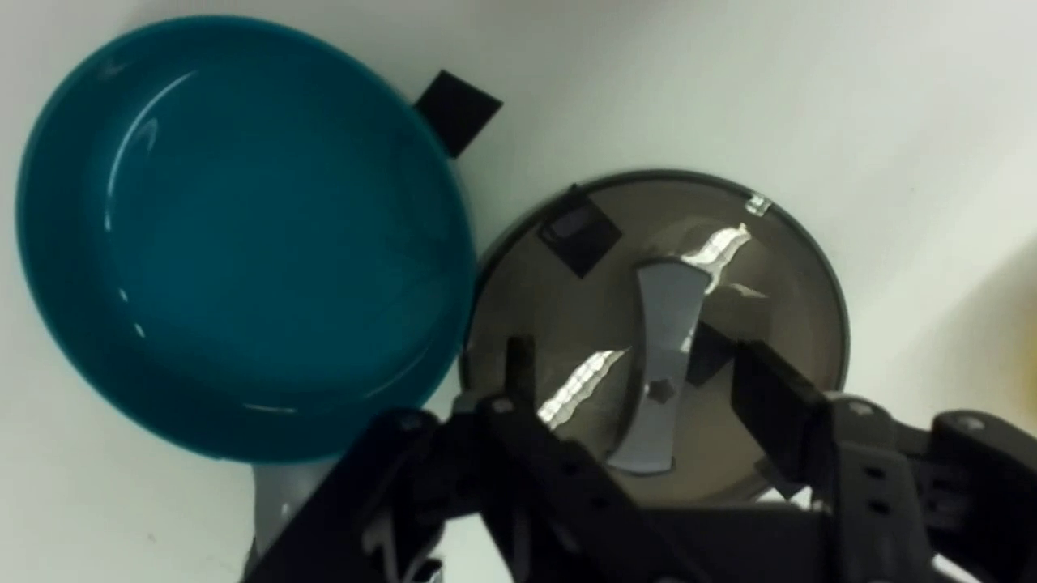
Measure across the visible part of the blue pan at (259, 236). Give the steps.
Real size ≈ 11.7 cm
Edge pixels: (59, 345), (429, 126)
Apparent size = sqrt((429 - 59)^2 + (345 - 126)^2) = 430 px
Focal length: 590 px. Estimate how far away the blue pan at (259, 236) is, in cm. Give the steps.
Distance = focal length * real size / apparent size = 590 * 11.7 / 430 = 16.1 cm
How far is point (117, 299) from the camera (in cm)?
17.2
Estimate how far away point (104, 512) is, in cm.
20.2
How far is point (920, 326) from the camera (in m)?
0.176
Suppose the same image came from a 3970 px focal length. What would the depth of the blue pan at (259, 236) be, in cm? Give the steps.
Distance = focal length * real size / apparent size = 3970 * 11.7 / 430 = 108.0 cm
